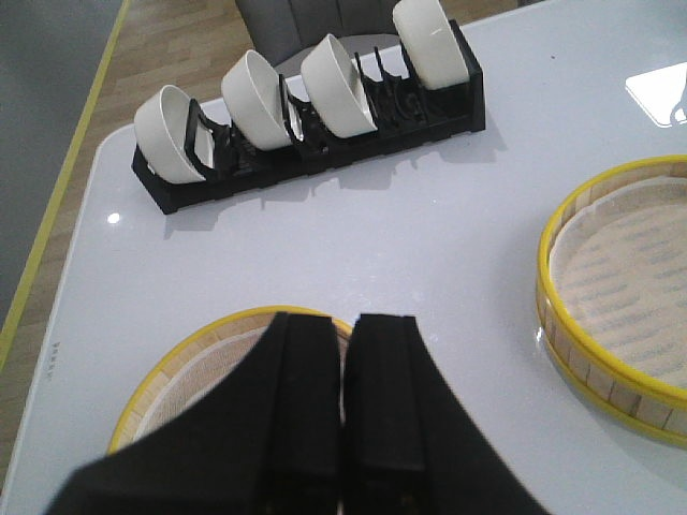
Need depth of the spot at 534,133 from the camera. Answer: Depth: 0.595 metres.
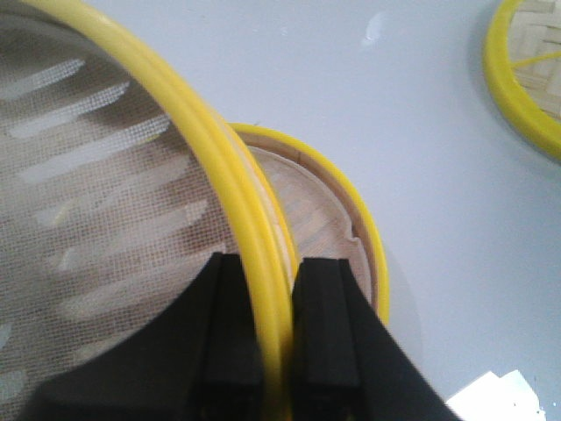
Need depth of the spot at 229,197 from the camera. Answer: Depth: 0.094 metres.
